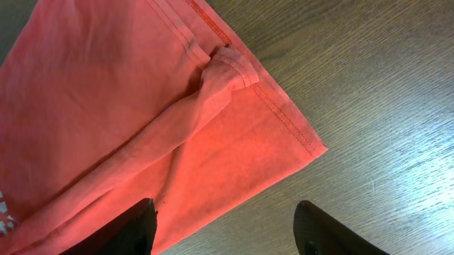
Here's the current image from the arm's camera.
Straight-line range from the fingertips to the red cloth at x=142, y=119: 7.5 inches.
